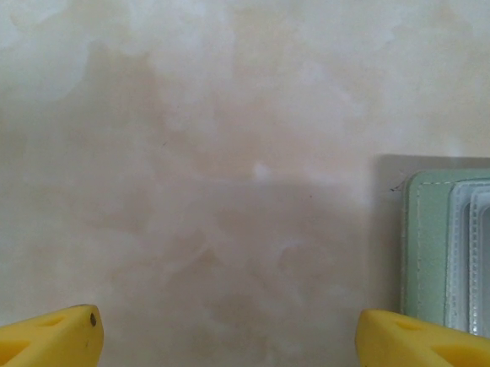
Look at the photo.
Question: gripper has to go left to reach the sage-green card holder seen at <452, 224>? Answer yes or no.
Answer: No

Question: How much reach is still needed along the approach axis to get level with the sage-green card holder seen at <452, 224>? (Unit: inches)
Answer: 0.4 inches

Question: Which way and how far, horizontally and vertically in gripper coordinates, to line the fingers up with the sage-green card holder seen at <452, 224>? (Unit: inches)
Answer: Right 2.4 inches; up 1.1 inches

